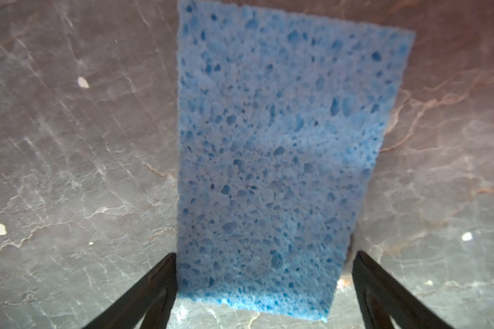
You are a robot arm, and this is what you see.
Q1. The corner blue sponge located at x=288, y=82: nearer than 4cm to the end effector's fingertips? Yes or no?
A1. No.

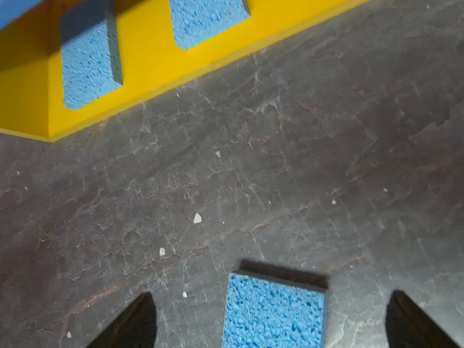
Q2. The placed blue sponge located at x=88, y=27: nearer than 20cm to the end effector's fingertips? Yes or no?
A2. No.

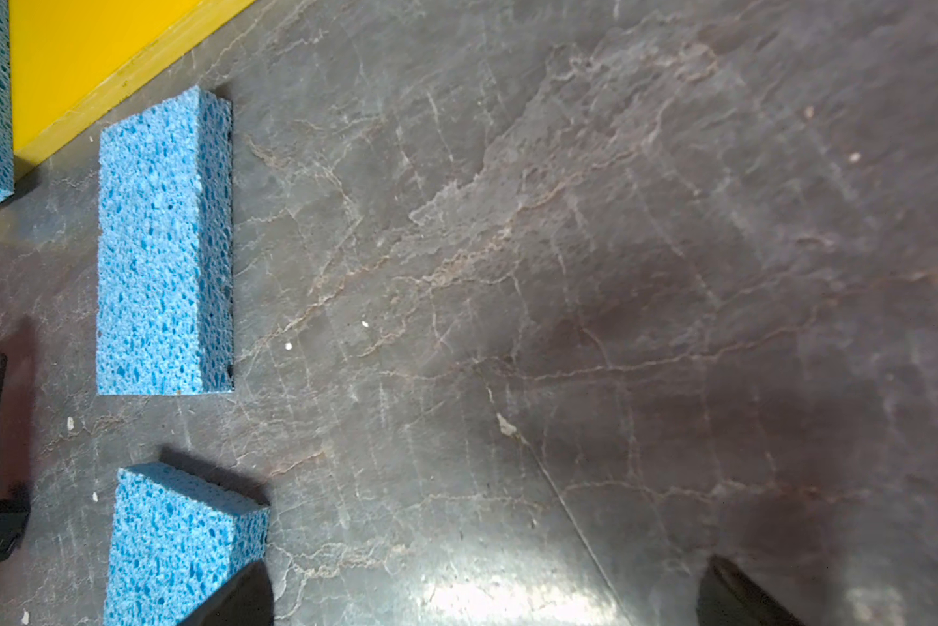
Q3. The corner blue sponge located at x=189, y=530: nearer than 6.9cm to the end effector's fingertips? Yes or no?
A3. No.

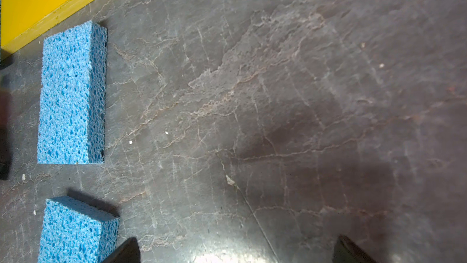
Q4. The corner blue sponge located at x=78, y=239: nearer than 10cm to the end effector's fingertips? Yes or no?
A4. No.

